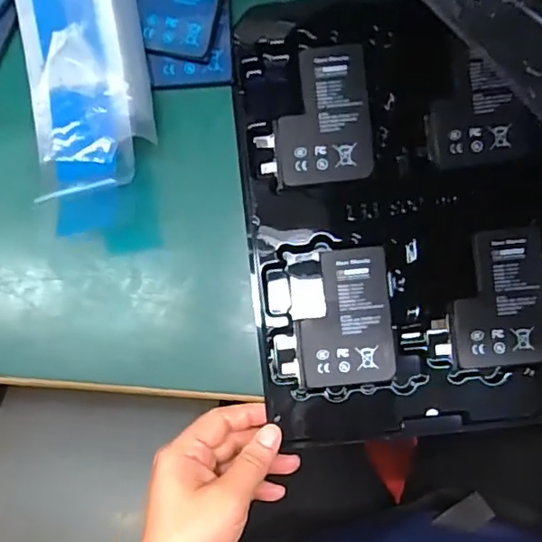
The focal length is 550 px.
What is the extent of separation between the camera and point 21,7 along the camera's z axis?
0.391 metres

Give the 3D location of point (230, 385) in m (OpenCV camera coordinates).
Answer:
(-0.026, 0.080, 0.369)

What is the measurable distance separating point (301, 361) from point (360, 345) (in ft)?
0.135

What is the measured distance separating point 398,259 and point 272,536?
0.951 ft

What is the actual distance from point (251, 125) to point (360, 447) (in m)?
0.351

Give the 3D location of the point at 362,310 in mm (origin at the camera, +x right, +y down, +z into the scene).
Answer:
(62, 29, 362)

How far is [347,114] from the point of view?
14.93 inches

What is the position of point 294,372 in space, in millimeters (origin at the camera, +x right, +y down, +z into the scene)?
(16, 70, 362)

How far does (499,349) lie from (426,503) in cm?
19.3

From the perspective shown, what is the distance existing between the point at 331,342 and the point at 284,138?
138 millimetres

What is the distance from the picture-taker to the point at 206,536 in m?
0.294

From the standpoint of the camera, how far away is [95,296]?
0.386 metres

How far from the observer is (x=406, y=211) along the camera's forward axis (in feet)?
1.189

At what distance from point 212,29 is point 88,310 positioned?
20.1 cm

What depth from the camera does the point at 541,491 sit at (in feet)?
1.562

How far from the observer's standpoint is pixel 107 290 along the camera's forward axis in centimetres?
38.5

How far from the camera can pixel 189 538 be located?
29.2cm

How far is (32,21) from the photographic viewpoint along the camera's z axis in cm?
38.8
